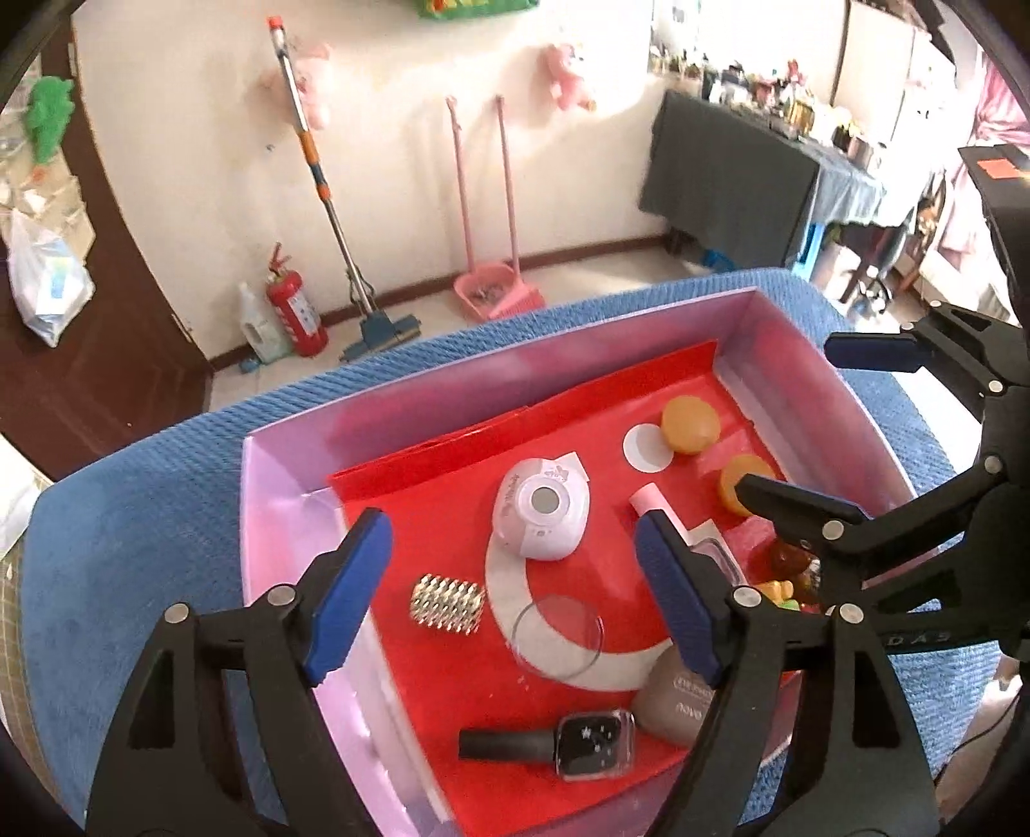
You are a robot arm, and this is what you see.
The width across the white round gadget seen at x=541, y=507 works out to 4.7cm.
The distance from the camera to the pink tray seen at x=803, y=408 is 21.1cm.
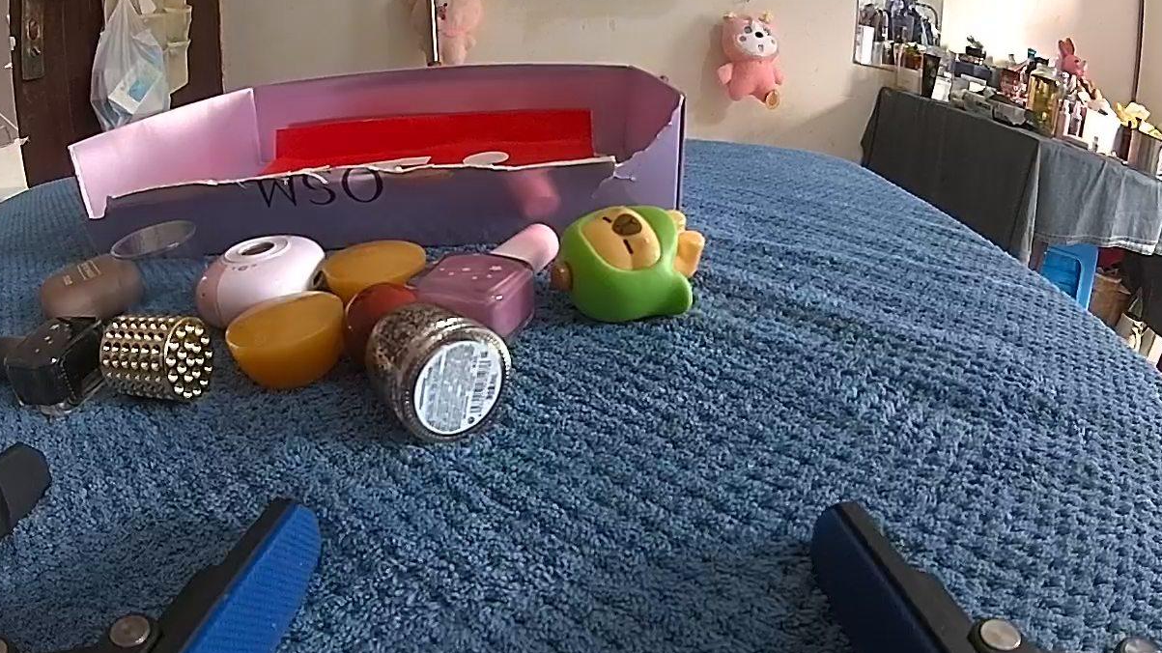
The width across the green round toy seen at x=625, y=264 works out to 4.9cm.
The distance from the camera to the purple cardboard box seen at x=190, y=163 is 34.4cm.
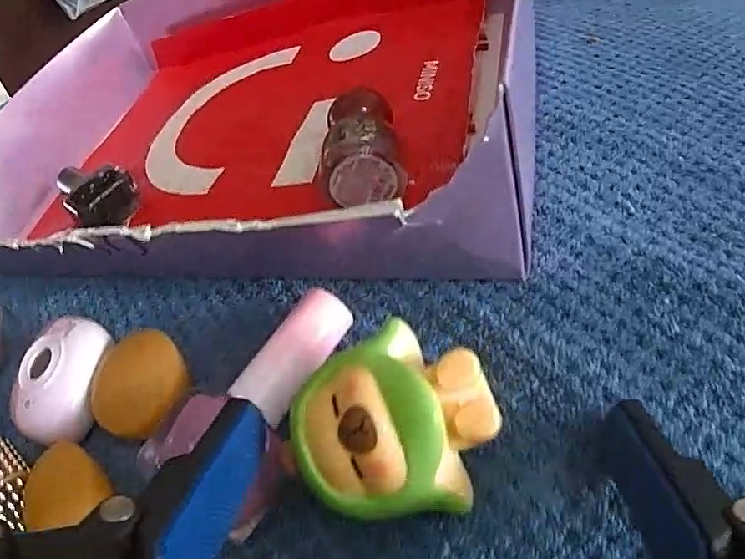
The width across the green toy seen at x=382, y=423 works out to 3.9cm.
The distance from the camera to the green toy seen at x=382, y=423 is 10.1cm.
